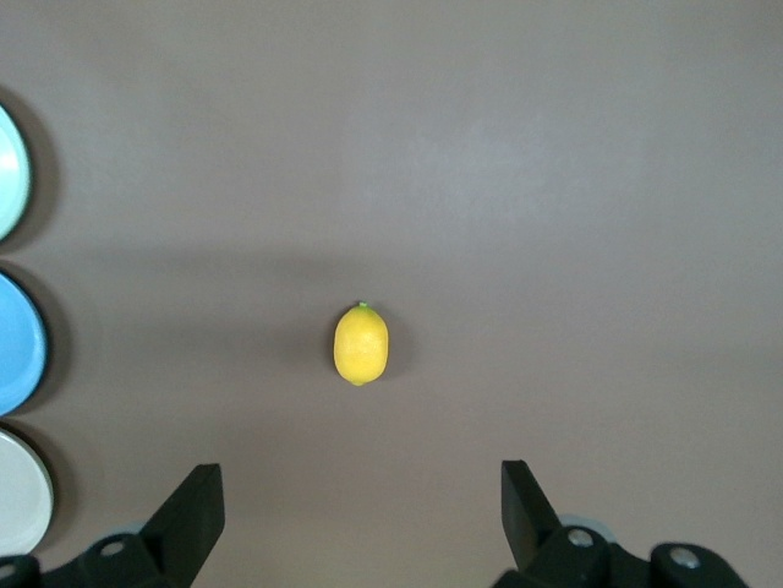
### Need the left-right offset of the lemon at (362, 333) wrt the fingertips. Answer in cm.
2.0 cm to the left

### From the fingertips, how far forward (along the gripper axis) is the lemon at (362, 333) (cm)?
34.8 cm

